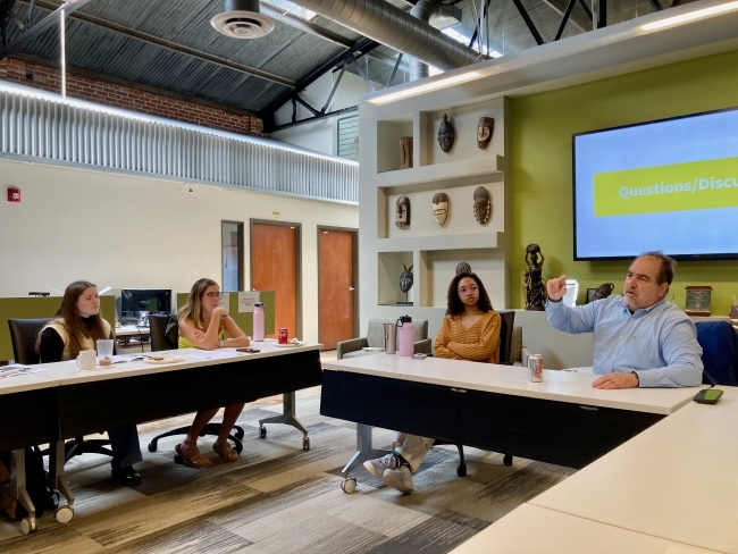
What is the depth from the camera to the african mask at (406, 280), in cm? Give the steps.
Edges: (405, 264), (403, 292)
Physical span parallel to the image plane ≈ 28.7 cm
Apparent span = √((405 - 403)² + (292 - 264)²) = 28 px
Focal length ≈ 590 px
Distance from the camera = focal length × physical span / apparent span = 590 × 28.7 / 28 = 604.8 cm
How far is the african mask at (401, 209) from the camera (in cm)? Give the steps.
Edges: (403, 195), (402, 226)
Physical span parallel to the image plane ≈ 30.7 cm
Apparent span = √((403 - 402)² + (226 - 195)²) = 31 px
Distance from the camera = focal length × physical span / apparent span = 590 × 30.7 / 31 = 584.3 cm
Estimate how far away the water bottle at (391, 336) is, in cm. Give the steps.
Edges: (390, 322), (391, 353)
Physical span parallel to the image plane ≈ 17.5 cm
Apparent span = √((391 - 390)² + (353 - 322)²) = 31 px
Distance from the camera = focal length × physical span / apparent span = 590 × 17.5 / 31 = 333.1 cm
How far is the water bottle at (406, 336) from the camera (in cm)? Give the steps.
Edges: (405, 315), (405, 356)
Physical span parallel to the image plane ≈ 22.8 cm
Apparent span = 356 - 315 = 41 px
Distance from the camera = focal length × physical span / apparent span = 590 × 22.8 / 41 = 328.1 cm
